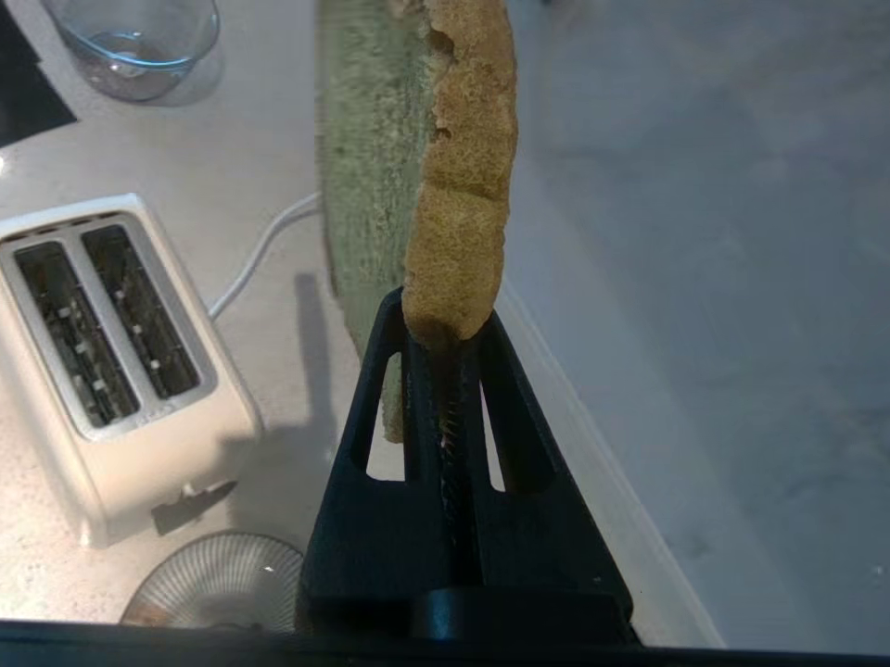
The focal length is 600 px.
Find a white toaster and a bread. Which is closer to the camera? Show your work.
White toaster: at (105, 360), depth ≈ 38.4 cm
Bread: at (462, 186), depth ≈ 8.3 cm
Compare the depths: 8.3 < 38.4
Answer: bread
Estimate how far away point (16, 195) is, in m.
0.562
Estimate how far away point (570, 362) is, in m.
0.705
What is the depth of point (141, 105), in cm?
65.7
